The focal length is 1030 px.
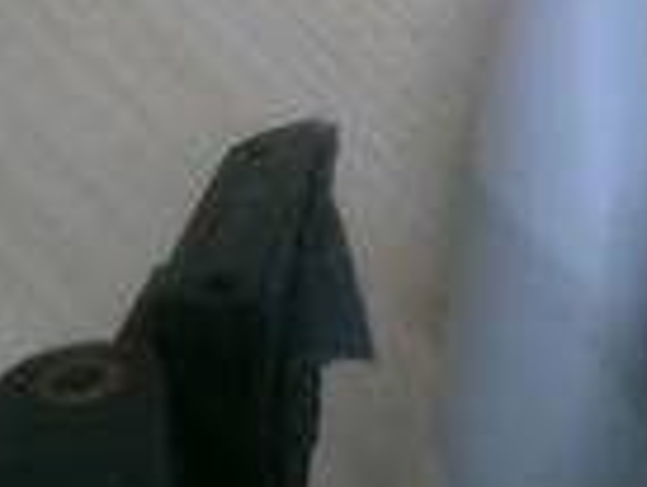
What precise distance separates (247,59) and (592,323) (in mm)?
66

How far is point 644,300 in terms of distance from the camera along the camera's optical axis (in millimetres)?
87

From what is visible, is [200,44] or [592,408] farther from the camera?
[200,44]

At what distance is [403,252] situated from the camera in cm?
13.1

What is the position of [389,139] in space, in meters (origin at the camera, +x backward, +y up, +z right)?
(-0.131, 0.013, 0.009)

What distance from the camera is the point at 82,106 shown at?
0.137 meters

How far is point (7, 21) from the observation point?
138 millimetres

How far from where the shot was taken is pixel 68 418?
2.60 inches

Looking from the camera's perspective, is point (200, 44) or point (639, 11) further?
point (200, 44)

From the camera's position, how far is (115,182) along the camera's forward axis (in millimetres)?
136

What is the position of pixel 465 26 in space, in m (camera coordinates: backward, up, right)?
(-0.130, 0.028, 0.019)

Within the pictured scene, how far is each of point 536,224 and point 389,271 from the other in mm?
46

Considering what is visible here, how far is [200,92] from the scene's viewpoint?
0.135m

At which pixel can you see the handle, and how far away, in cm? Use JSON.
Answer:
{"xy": [587, 276], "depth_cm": 8.5}

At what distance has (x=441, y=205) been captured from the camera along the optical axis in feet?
0.427

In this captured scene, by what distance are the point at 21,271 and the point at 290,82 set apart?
1.65 inches

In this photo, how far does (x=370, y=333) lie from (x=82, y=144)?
45 mm

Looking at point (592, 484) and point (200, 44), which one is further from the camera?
point (200, 44)
